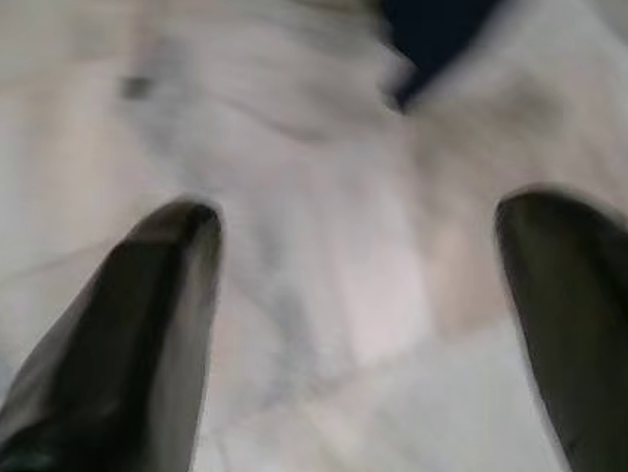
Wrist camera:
Does point [251, 387] appear deeper in the image than point [624, 87]? True or false? Answer: False
From the camera, how far is point [356, 70]? Roughly is fine. Answer: 893 millimeters
i need the depth for point [182, 117]
Roughly is fine. Answer: 849 millimeters
what is distance between point [182, 117] and point [624, 87]
Roughly is fine. Answer: 663 millimeters
What is the depth value of point [314, 126]? Roughly is fine. Answer: 862 millimeters
depth of point [299, 252]
Roughly is fine. Answer: 804 millimeters
Is point [308, 322] nearer than 1000 millimeters to the camera or not? True or false? Answer: True
Report the point-to-point distance between point [308, 322] and point [251, 387]. Roughly is fine. Answer: 108 millimeters
